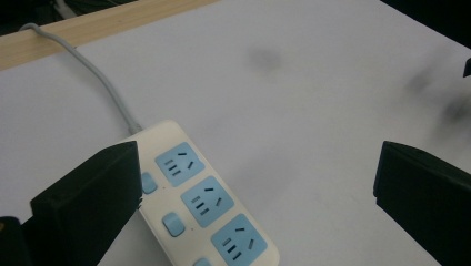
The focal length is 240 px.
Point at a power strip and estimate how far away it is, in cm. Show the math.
Location: (207, 229)
Opposite edges: (156, 238), (225, 183)
Apparent size = √((225 − 156)² + (238 − 183)²) = 88 px
Actual size ≈ 6.9 cm
Depth = focal length × actual size ÷ apparent size = 240 × 6.9 ÷ 88 = 18.8 cm
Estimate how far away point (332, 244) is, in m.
0.229
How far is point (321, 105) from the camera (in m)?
0.328
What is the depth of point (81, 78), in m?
0.287
